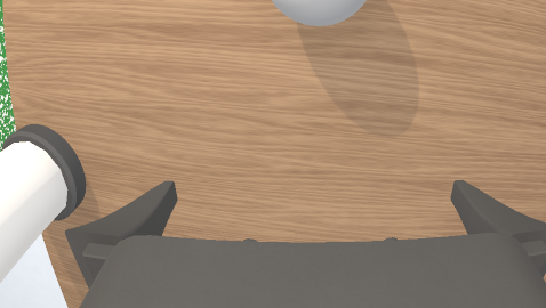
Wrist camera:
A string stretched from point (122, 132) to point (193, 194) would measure 8 centimeters.
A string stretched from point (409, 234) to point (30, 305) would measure 219 centimeters.
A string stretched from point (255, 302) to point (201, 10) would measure 22 centimeters.
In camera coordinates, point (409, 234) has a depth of 31 centimeters.
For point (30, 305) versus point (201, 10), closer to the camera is point (201, 10).
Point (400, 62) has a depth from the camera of 25 centimeters.
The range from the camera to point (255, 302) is 7 centimeters.
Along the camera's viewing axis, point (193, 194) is 31 centimeters out.
